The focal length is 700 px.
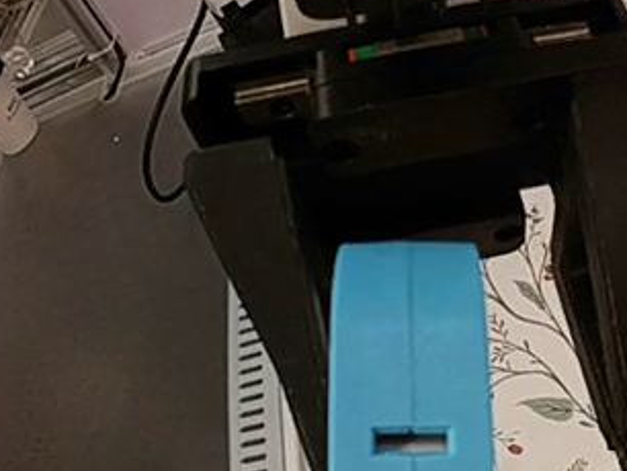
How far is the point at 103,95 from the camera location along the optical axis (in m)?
0.79

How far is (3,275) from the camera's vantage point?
670 millimetres

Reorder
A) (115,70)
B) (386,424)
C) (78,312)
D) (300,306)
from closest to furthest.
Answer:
1. (386,424)
2. (300,306)
3. (78,312)
4. (115,70)

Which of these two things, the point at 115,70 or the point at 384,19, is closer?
the point at 384,19

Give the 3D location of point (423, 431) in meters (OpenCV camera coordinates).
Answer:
(0.010, 0.019, 0.067)

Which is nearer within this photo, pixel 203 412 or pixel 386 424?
pixel 386 424

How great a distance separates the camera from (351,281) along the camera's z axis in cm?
7.6

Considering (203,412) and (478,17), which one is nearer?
(478,17)

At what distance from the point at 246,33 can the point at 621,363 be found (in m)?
0.41

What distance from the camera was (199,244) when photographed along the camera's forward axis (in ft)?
1.91

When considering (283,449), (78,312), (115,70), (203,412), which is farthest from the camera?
(115,70)

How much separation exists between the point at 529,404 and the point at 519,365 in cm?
2.7

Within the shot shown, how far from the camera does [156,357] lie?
529mm

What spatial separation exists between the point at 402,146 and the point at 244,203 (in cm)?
3.6

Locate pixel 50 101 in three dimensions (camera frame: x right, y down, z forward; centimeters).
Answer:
(-33.7, -16.2, 83.6)

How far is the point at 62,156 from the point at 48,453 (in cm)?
35.3

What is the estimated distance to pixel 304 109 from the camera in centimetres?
14.9

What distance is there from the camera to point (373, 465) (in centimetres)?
6.5

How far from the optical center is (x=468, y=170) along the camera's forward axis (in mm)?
162

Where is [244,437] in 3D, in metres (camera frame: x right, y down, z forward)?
(-0.048, 0.136, 0.458)

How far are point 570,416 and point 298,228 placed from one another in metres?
0.31

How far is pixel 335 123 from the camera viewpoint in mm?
137

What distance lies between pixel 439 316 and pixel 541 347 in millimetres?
367
